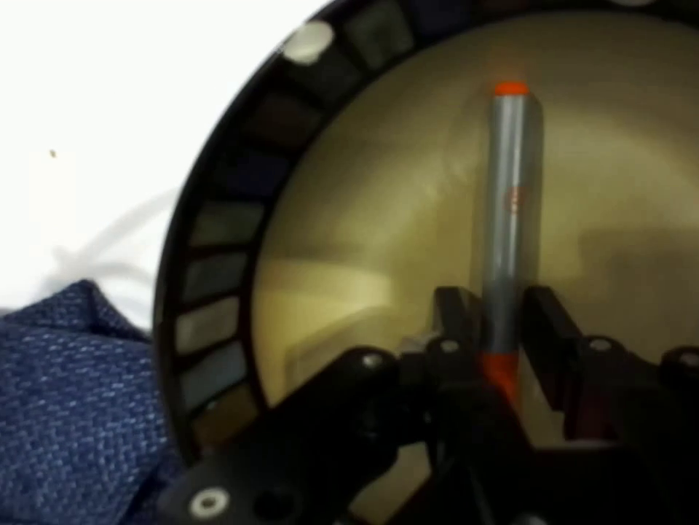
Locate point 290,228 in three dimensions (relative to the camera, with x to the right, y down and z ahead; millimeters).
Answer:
(-17, -10, 157)

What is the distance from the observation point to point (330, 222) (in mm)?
160

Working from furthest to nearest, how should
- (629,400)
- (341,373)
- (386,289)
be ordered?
(386,289), (341,373), (629,400)

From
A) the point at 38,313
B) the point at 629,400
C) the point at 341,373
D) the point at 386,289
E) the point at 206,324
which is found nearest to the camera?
the point at 629,400

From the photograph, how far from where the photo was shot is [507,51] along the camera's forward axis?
139 mm

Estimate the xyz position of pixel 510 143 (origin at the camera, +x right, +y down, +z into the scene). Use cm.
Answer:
(4.7, -3.4, 15.1)

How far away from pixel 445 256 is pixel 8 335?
0.144 metres

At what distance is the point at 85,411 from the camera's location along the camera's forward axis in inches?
6.83

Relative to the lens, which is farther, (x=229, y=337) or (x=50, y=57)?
(x=50, y=57)

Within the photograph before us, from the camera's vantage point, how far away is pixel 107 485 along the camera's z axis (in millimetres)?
169

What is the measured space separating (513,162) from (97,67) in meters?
0.131

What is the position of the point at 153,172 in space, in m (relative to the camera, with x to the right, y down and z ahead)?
(-0.064, -0.030, 0.183)

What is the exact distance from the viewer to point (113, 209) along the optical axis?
0.189 m

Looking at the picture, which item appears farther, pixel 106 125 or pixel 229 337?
pixel 106 125

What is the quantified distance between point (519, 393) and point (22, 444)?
15.8cm

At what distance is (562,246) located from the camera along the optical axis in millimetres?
166

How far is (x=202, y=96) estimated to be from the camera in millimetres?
172

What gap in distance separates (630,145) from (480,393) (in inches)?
3.90

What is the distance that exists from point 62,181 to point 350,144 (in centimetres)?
10.4

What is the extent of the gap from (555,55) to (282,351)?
116 millimetres

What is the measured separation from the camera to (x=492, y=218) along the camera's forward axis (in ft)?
0.518

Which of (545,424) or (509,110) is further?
(545,424)

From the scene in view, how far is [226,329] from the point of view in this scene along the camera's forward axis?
15.2 centimetres
